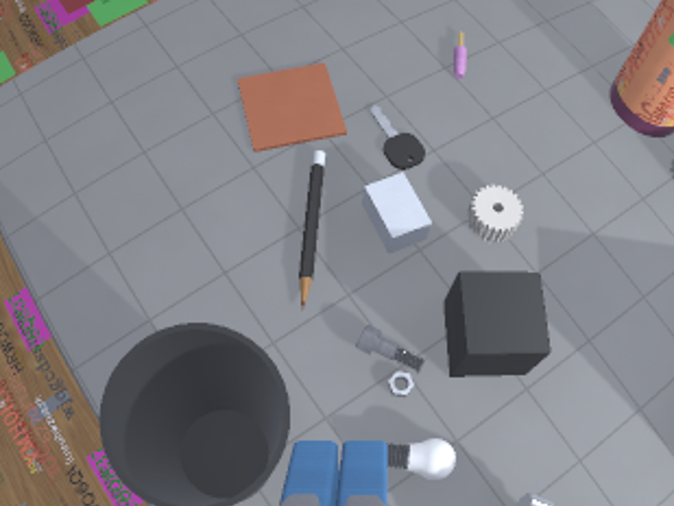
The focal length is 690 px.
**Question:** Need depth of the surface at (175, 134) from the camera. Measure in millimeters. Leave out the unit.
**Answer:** 456

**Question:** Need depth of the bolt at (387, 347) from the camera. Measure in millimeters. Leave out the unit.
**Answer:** 385

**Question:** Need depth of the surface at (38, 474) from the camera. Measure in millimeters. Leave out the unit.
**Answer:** 1200

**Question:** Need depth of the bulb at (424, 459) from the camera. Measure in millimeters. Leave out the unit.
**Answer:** 350

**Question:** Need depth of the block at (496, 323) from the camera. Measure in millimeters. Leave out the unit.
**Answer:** 357

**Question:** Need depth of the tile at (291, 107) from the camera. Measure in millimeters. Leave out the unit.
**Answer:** 464

